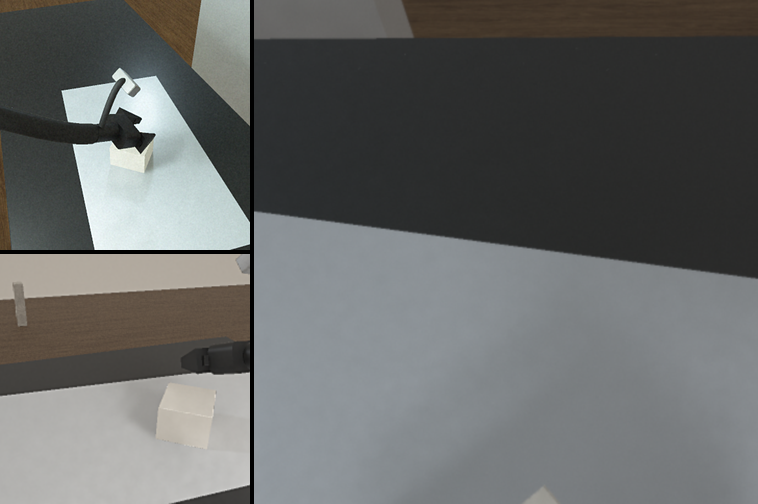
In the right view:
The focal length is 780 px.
How far does pixel x=522, y=474 lie from the point of view of this shot, in millimetres? Roughly is fine. Write numbers in words.
Answer: Three hundred one millimetres
What distance is pixel x=507, y=404 from the camera at, in millimetres? Roughly is fine. Write numbers in words.
Answer: Three hundred twenty-three millimetres
Measure the straight-line distance from pixel x=330, y=91 to pixel x=382, y=451. [millimetres] Roughly is fine. Write numbers in words.
Answer: Two hundred sixty-three millimetres
Between pixel x=274, y=382 and pixel x=330, y=91, which is nearer the lens?
Answer: Pixel x=274, y=382
Give the range difference of pixel x=498, y=244 relative to pixel x=382, y=451. [millimetres] Roughly is fine. Write numbers in words.
Answer: Sixty-two millimetres
Estimate how far from the lens pixel x=670, y=168 is. [millimetres] Roughly is fine. Write numbers in words.
Answer: Three hundred ninety-four millimetres
